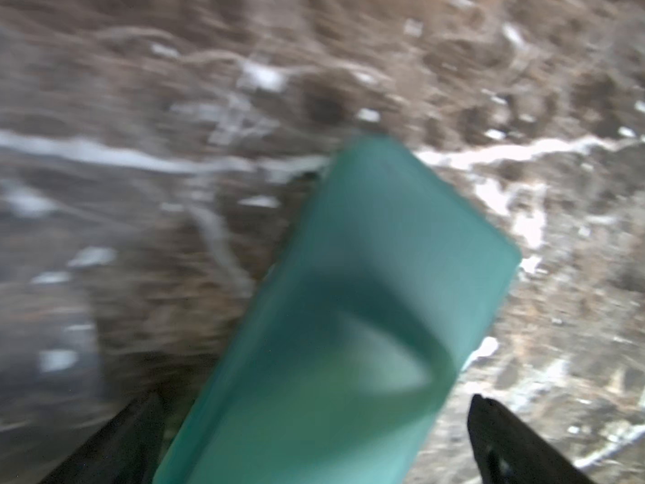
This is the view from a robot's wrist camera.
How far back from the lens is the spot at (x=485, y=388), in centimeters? 14.3
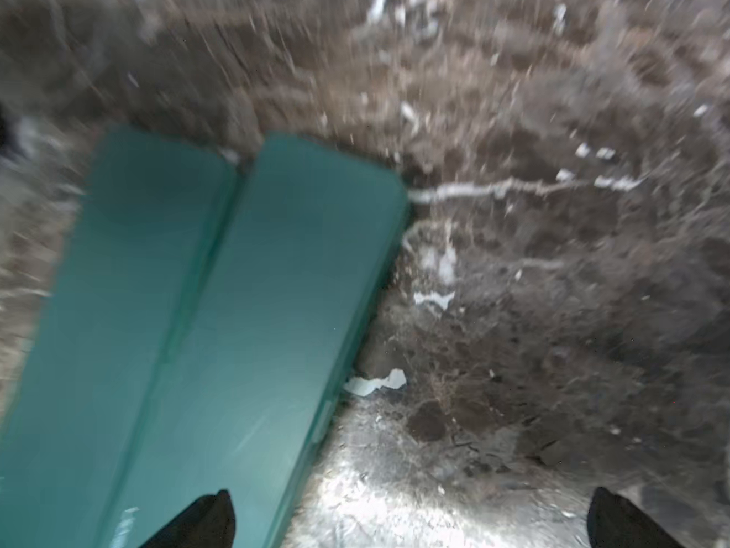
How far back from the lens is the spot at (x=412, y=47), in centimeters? 18.3
